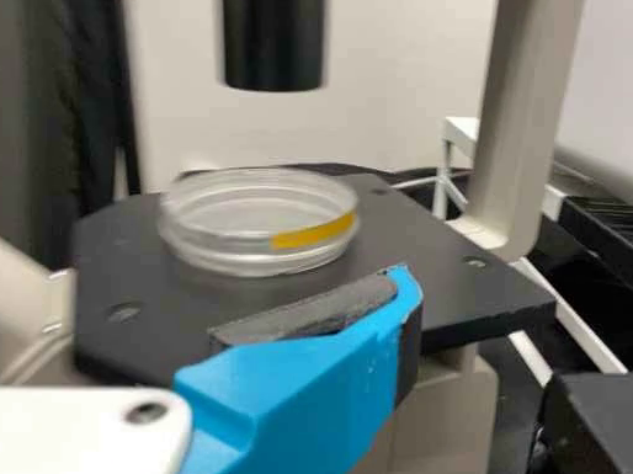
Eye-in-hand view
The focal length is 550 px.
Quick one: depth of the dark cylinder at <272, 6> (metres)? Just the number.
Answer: 0.210
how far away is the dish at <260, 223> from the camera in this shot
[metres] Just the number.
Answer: 0.248
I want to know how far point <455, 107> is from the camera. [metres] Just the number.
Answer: 1.003
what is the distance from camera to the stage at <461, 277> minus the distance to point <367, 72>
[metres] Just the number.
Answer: -0.705
